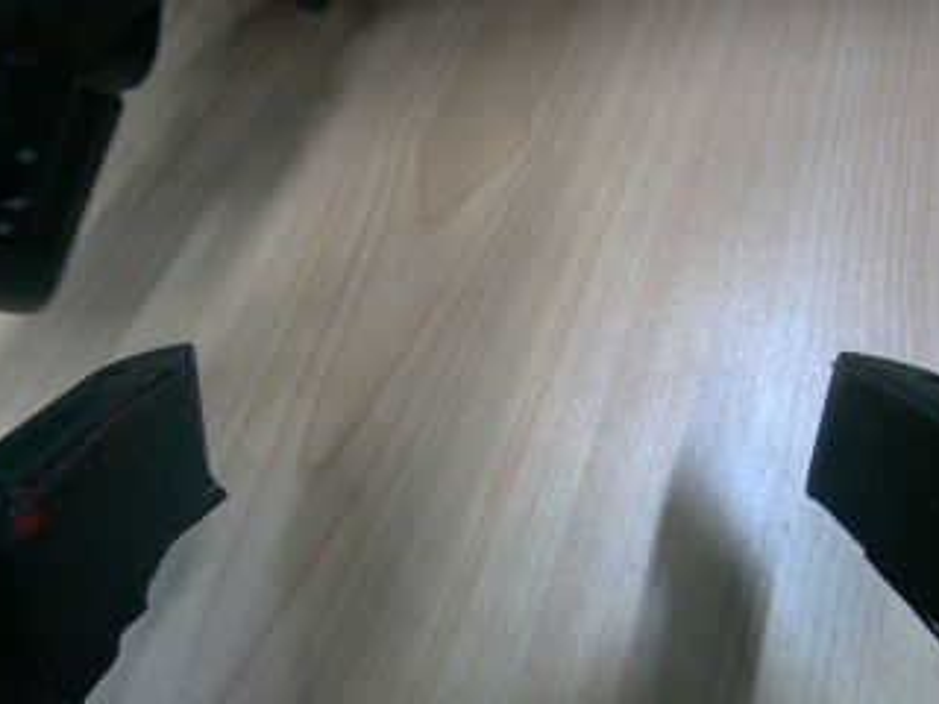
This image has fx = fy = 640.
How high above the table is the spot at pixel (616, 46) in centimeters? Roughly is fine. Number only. 0
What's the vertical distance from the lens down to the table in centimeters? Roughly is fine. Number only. 12
